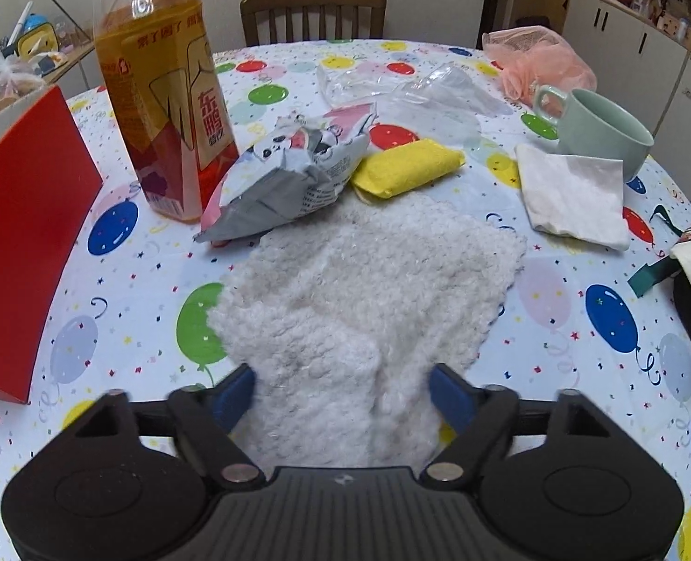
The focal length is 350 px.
Operator: Are the camera and the spot at (236, 13) separated by more than 0.6m?
[a] Yes
[b] No
Robot: [a]
Operator: Depth order question: does the spot at (369, 108) come after the spot at (93, 416) going away from the camera?
[a] Yes
[b] No
Robot: [a]
Operator: Between the spot at (568, 77) and the spot at (592, 361), what's the distance?
[a] 0.51m
[b] 0.31m
Robot: [b]
